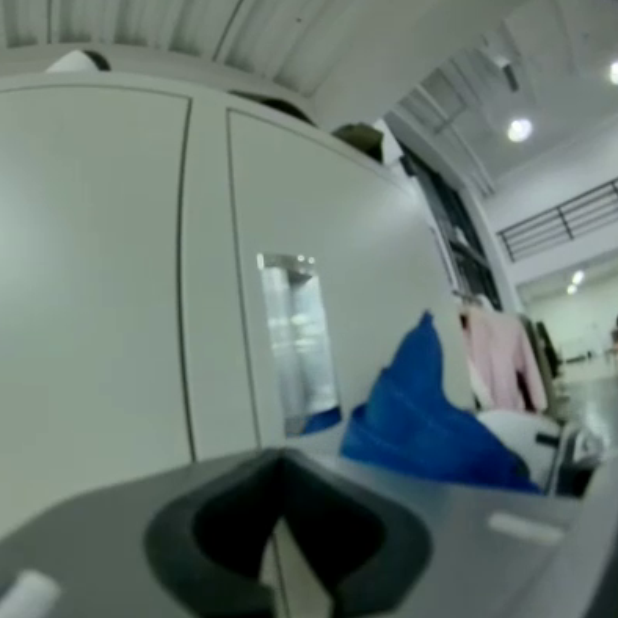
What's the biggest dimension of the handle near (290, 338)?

10.6 cm

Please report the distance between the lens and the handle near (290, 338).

13.3 cm

